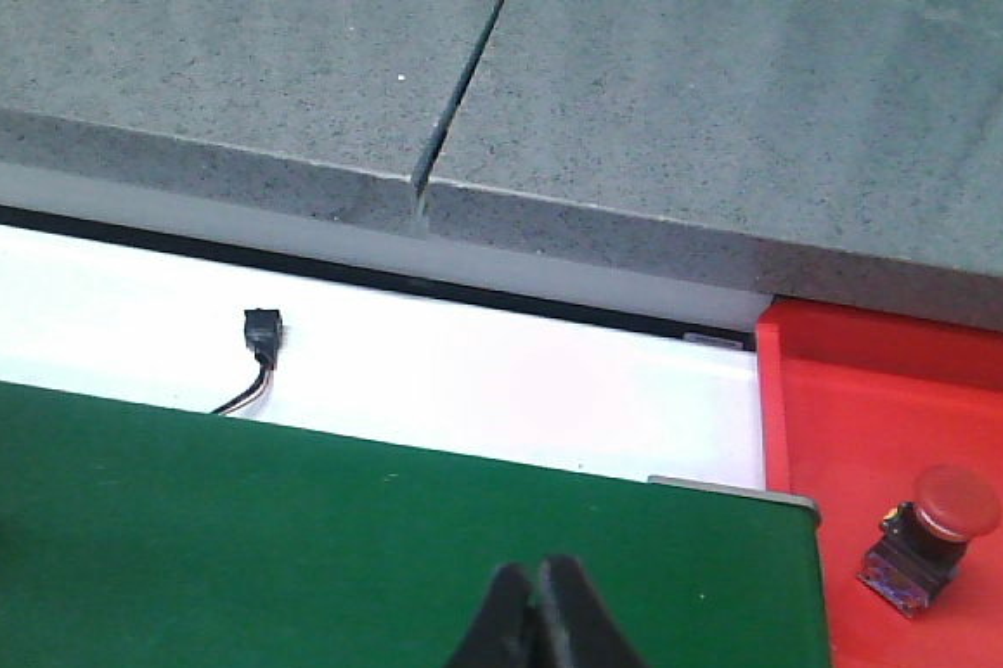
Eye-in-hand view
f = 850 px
(1) Judging by the image, how wide do you think the red button near (958, 509) is?
A) 93 mm B) 59 mm C) 37 mm
Solution: C
(2) Need the farther of the red tray near (873, 398) and the red button near (958, 509) from the camera.
A) the red tray B) the red button
Solution: A
